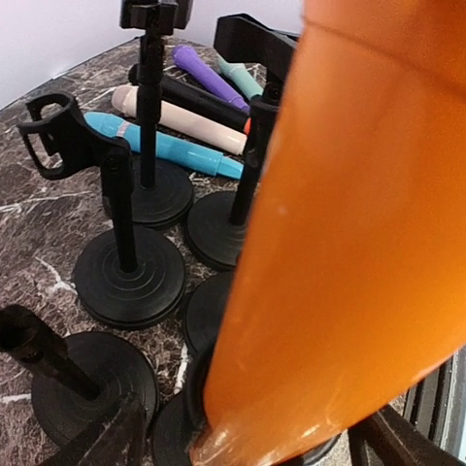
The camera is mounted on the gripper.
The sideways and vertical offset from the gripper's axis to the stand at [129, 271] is 105 mm left and 64 mm down.
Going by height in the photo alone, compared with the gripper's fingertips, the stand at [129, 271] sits higher.
